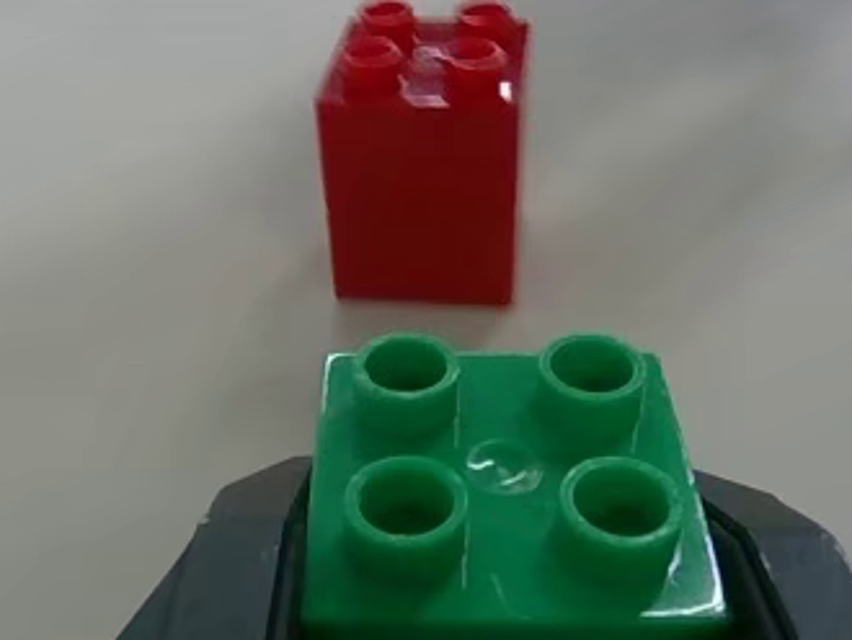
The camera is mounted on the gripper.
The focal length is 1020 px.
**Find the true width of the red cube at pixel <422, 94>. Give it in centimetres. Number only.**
3.2

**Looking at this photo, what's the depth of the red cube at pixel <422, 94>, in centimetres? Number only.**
16.4

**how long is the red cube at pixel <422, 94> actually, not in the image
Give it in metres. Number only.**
0.050

